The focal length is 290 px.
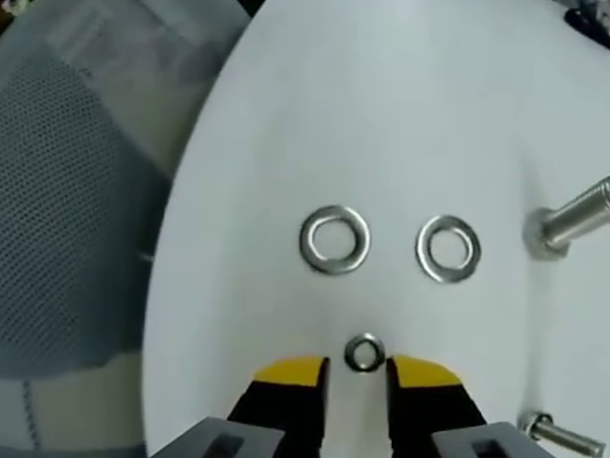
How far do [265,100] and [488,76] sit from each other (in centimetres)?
17.1

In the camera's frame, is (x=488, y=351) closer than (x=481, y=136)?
Yes

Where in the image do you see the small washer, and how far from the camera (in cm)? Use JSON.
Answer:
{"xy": [365, 352], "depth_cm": 12.3}

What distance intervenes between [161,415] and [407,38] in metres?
0.318

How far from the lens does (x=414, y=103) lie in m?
0.164

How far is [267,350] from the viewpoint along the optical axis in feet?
0.428

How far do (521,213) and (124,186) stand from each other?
0.809ft

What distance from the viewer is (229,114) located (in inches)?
7.10

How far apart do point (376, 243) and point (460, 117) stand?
0.104m

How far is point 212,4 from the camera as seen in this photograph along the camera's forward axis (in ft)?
0.647

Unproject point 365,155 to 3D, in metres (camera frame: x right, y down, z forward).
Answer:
(0.033, -0.042, 0.156)

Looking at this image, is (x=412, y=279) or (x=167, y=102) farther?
(x=167, y=102)

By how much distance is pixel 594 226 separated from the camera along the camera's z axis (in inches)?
3.16

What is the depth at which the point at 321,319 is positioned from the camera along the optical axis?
13.2 cm

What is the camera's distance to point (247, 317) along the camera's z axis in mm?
137

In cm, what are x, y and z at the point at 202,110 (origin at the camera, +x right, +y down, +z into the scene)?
(-7.6, -8.5, 18.7)

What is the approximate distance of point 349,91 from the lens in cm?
17.3

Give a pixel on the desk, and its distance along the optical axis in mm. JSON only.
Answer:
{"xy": [351, 77], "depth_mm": 177}
